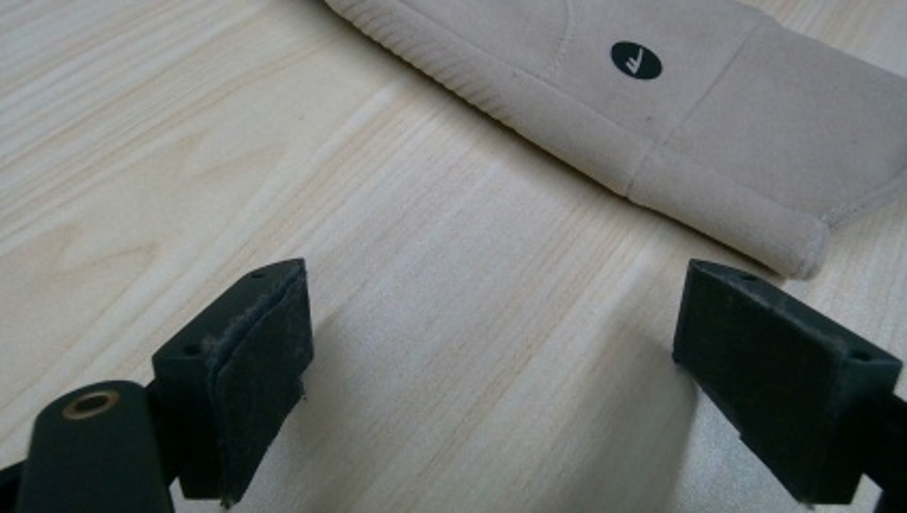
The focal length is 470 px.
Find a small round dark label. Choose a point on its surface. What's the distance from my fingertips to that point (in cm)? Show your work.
Where the fingertips would meet: pixel (493, 287), depth ≈ 11.4 cm
Small round dark label: pixel (638, 60), depth ≈ 12.9 cm
Forward = object depth − fingertip depth = 12.9 − 11.4 = 1.5 cm
Right of the fingertips ≈ 4.2 cm
Down from the fingertips ≈ -6.2 cm
Total distance = √(forward² + right² + down²) = √(1.5² + 4.2² + (-6.2)²) = 7.6 cm
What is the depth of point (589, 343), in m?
0.106
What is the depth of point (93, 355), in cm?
10.4
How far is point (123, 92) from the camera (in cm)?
14.1
